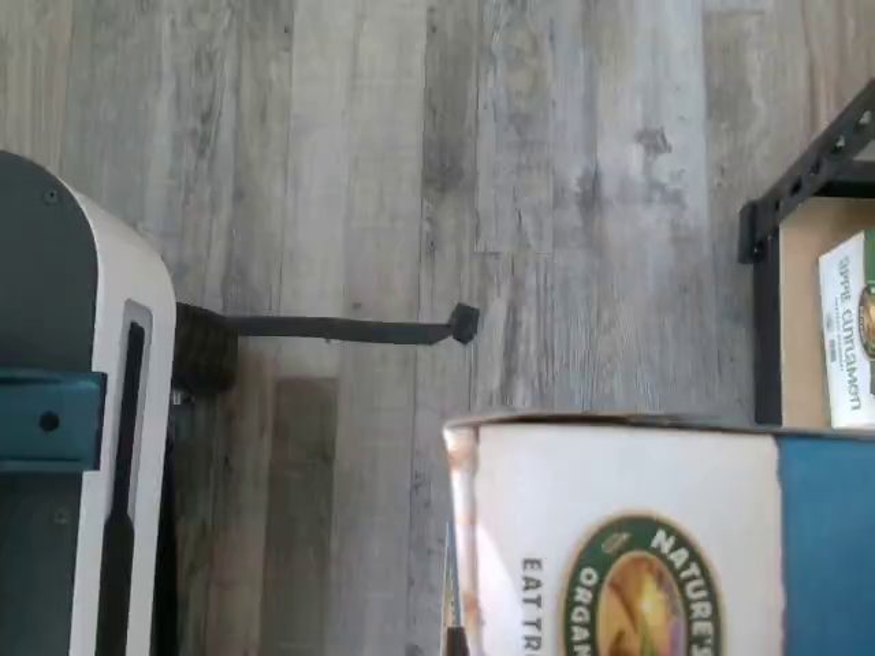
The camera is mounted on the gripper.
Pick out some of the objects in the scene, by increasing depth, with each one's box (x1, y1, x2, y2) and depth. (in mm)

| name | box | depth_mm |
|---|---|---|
| black metal shelf | [738, 81, 875, 425] | 521 |
| white cereal box | [819, 230, 875, 428] | 553 |

